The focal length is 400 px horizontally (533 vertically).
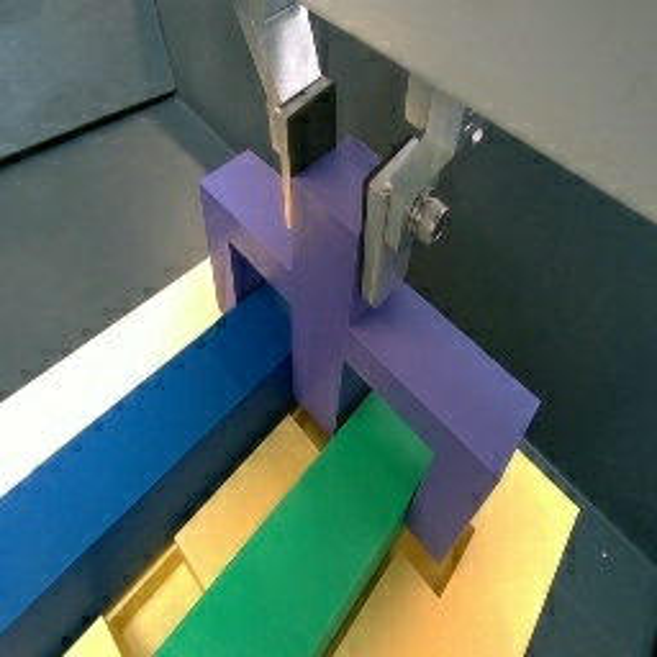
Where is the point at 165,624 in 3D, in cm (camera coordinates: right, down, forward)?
(-6.9, 9.9, 17.6)

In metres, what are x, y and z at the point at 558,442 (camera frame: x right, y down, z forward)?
(0.161, 0.059, 0.271)

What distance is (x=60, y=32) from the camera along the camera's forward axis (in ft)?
1.253

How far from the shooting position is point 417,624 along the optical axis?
16.8 cm

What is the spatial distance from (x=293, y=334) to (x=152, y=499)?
3.01 inches

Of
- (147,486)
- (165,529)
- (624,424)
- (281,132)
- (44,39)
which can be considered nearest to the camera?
(281,132)

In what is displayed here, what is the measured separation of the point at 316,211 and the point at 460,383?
65 millimetres

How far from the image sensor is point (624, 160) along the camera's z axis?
5.9 cm

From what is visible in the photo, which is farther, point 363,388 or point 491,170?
point 491,170

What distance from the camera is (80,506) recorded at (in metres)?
0.147

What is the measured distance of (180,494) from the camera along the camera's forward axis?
17.3 cm

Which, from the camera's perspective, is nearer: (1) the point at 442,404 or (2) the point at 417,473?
(1) the point at 442,404

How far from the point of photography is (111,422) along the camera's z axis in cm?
16.5

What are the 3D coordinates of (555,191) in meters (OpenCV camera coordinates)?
(0.140, -0.061, 0.237)

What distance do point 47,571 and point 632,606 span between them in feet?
0.993

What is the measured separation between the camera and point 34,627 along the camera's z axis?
0.137 m

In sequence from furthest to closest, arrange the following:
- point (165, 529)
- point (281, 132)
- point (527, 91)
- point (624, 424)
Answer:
point (624, 424)
point (165, 529)
point (281, 132)
point (527, 91)

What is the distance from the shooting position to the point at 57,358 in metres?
0.270

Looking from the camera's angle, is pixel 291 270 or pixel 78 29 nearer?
pixel 291 270

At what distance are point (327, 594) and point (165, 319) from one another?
148 mm

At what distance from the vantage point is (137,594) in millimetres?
174

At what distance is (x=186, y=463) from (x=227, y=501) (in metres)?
0.028
